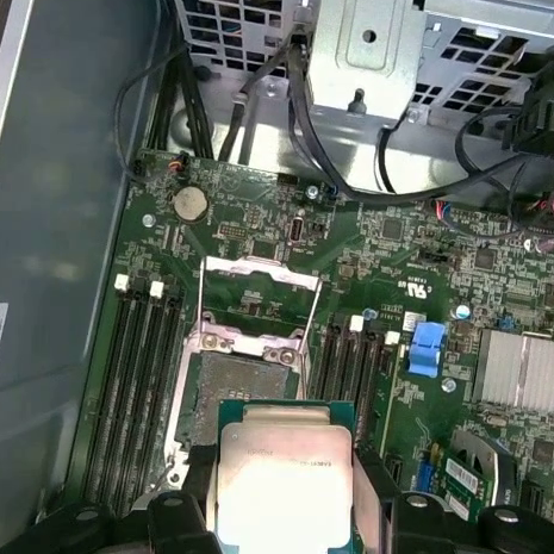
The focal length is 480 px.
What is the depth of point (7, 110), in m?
0.14
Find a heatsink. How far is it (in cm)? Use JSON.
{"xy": [520, 366], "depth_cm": 26.8}
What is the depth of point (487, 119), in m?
0.30
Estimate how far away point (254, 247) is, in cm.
28.6
